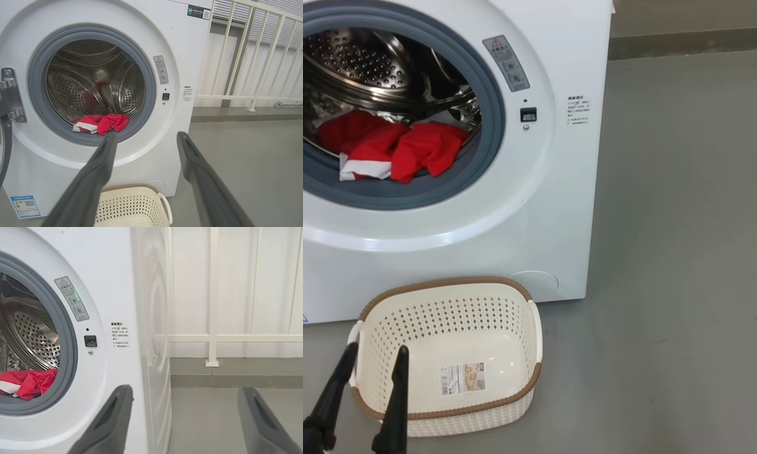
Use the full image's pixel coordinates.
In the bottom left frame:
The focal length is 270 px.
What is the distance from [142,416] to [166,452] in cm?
36.6

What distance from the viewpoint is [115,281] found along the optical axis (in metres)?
0.464

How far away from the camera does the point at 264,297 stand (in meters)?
1.412

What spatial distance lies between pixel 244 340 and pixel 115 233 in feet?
3.700

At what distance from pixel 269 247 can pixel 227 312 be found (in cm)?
38.2

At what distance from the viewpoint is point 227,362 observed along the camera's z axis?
1.473m

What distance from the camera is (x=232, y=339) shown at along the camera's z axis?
1.417m

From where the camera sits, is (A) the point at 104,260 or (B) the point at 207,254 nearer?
(A) the point at 104,260

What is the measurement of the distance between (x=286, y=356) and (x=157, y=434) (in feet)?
3.820

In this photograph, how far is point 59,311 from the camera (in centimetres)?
51.4

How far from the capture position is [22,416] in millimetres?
601

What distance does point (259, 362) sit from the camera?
144.2cm

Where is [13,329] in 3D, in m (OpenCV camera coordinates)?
(-0.474, -0.035, 0.965)

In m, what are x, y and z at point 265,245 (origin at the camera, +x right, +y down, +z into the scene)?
(0.577, -0.485, 1.356)

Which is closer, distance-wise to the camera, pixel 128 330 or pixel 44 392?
pixel 128 330

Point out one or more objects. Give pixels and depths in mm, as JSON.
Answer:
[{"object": "clothes", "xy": [20, 383], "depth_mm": 647}]

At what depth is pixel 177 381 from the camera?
4.430 ft
